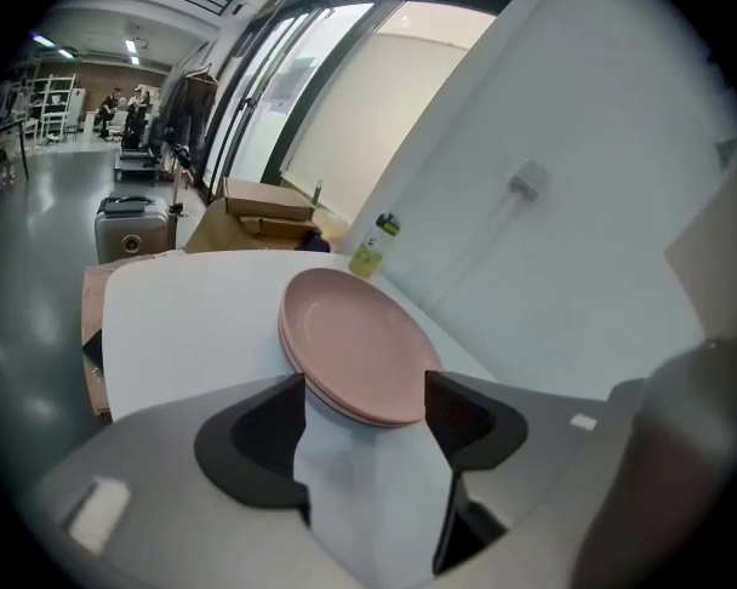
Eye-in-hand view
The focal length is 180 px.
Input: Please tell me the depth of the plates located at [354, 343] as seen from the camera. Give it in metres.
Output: 0.270 metres
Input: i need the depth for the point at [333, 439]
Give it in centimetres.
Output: 15.3 centimetres
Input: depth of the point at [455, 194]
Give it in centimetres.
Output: 45.3 centimetres
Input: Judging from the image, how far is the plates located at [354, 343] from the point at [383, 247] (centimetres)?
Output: 26.8 centimetres
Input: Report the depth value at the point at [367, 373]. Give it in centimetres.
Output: 23.8 centimetres
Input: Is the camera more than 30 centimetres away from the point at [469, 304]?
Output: Yes
